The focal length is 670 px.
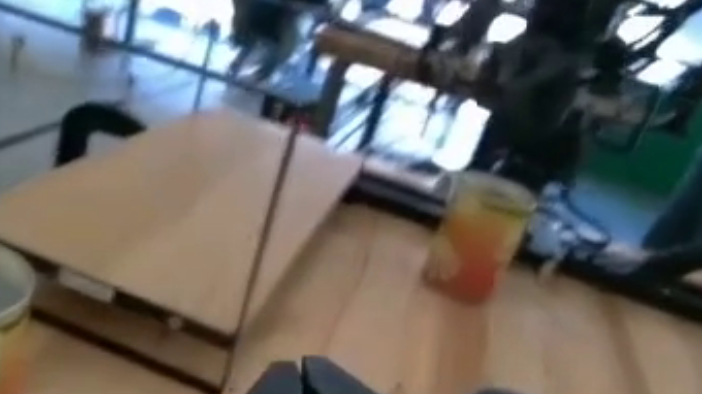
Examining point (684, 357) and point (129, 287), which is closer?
point (129, 287)

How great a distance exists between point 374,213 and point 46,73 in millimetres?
3213

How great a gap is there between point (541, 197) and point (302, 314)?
34.1 cm

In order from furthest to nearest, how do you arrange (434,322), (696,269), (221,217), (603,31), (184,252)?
(696,269) → (603,31) → (434,322) → (221,217) → (184,252)

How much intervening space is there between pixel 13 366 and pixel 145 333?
0.161m

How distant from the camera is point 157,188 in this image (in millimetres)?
514

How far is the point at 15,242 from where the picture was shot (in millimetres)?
377

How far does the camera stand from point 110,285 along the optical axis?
0.371 meters

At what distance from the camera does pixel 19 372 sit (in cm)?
25.5

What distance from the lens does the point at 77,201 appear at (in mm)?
449

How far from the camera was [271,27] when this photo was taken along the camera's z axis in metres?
3.608

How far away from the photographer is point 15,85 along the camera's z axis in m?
3.120

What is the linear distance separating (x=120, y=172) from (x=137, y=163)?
0.102ft

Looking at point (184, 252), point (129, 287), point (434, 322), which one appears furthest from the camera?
point (434, 322)

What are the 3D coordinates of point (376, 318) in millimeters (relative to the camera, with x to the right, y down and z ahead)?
(19, 96, 529)

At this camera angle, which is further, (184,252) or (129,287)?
(184,252)

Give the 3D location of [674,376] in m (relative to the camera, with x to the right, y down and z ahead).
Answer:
(0.268, 0.153, 0.600)

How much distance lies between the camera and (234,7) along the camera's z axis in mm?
3586

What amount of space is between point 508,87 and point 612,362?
24.4 cm

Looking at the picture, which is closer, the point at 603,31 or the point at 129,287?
the point at 129,287

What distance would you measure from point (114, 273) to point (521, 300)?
15.80 inches

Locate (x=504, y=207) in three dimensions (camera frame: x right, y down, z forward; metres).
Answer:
(0.121, 0.010, 0.571)

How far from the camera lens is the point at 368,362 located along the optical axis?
1.536 ft
